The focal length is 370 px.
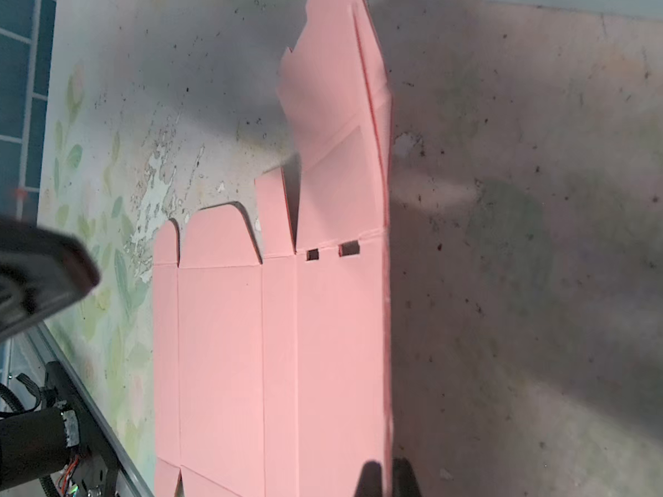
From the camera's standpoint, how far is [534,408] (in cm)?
12.9

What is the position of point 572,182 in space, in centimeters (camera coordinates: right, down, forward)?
(8.5, -2.2, 12.3)

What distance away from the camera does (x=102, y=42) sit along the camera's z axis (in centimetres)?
42.8

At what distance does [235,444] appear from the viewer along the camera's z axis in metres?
0.241

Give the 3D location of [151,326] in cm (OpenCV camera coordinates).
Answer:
(-14.9, 6.3, 34.0)

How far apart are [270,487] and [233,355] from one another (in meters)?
0.075

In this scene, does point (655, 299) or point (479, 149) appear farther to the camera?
point (479, 149)

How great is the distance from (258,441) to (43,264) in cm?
16.1

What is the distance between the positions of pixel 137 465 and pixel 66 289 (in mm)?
320

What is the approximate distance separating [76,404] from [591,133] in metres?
0.518

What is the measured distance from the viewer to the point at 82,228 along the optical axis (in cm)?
46.1

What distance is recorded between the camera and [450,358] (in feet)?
0.500

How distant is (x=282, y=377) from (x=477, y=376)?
0.340 feet

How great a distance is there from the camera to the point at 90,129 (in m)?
0.449

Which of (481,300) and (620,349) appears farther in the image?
(481,300)

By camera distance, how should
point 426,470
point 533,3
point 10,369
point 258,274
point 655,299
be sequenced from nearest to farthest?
point 655,299
point 533,3
point 426,470
point 258,274
point 10,369

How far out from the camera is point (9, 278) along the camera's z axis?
103mm

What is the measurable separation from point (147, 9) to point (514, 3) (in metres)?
0.330

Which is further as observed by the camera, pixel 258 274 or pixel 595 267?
pixel 258 274

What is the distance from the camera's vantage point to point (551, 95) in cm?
12.9

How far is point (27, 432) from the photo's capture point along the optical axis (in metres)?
0.406

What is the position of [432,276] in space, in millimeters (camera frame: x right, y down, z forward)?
(45, 12, 160)

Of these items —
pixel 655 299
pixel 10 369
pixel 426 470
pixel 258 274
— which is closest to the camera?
pixel 655 299
